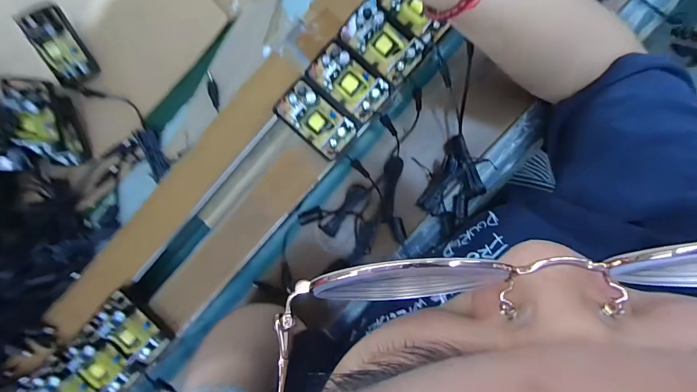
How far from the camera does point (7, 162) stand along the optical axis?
399 millimetres

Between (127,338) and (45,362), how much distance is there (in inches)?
4.16

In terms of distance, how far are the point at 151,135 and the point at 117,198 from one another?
0.093m

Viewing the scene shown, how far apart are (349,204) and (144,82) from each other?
31.0 cm

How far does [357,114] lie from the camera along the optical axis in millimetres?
360

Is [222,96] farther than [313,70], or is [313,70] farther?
[222,96]

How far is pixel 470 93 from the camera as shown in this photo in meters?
0.524

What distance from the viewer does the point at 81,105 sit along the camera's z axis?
423mm

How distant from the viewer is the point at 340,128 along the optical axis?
0.343m

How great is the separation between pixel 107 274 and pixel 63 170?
0.150m

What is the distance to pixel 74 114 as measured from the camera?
1.372 ft

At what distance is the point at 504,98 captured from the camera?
1.728 feet

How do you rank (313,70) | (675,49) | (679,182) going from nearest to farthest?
(679,182)
(313,70)
(675,49)

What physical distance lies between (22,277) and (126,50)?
0.287 meters

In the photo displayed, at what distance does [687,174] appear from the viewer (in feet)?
0.734

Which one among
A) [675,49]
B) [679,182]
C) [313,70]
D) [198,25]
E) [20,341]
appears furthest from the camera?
[675,49]

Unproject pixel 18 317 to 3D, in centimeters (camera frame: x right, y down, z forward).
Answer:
(-35.4, 13.1, 38.5)

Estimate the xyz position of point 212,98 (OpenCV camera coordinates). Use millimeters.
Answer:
(-155, -111, 409)

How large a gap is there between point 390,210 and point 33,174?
1.331ft

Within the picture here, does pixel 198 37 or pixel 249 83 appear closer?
pixel 249 83

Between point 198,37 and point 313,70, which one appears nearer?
point 313,70

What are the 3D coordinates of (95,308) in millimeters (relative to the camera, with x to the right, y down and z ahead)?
(-268, 119, 380)

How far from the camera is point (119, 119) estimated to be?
445 millimetres
